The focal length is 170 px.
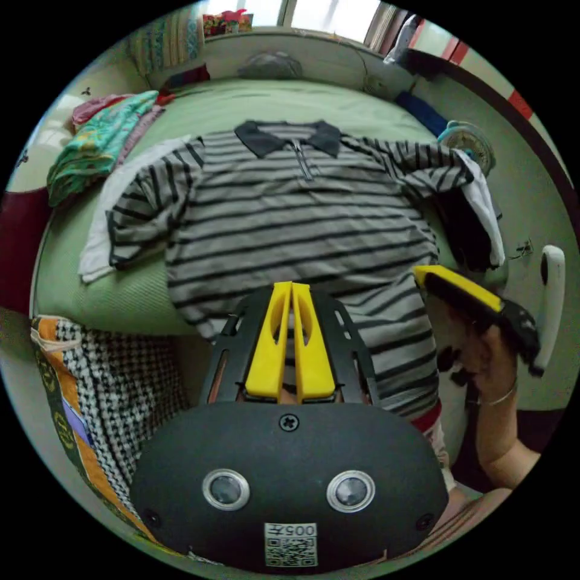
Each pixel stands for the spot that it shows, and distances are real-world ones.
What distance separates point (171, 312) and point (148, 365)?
0.382 metres

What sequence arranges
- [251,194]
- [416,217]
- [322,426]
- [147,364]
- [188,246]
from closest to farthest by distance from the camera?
1. [322,426]
2. [188,246]
3. [251,194]
4. [416,217]
5. [147,364]

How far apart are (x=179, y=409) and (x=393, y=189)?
1.126 meters

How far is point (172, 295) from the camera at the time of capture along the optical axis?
0.253 m

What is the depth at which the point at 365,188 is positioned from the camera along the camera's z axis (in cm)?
34.3

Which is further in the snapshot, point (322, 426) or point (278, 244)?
point (278, 244)

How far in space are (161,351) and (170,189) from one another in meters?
0.573

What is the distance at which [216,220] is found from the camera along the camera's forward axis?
0.283 metres

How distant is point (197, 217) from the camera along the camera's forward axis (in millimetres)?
275

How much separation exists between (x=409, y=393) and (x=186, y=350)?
81.7 cm

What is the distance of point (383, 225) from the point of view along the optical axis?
0.319m

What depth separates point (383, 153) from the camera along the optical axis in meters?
0.359

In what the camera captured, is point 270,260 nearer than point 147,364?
Yes

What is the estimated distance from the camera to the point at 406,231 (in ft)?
1.037

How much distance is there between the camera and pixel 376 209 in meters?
0.333

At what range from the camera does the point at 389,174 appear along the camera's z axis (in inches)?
13.84

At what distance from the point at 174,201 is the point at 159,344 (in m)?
0.539

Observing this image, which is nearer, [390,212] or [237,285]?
[237,285]

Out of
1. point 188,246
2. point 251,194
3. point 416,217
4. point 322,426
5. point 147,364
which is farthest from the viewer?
point 147,364

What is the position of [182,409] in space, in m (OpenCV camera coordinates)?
(-0.496, 0.526, 0.564)

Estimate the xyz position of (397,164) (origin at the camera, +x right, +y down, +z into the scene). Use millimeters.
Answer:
(314, -380, 351)

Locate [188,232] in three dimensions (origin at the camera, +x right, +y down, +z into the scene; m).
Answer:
(-0.190, -0.113, 0.268)

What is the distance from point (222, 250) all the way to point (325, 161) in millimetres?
326
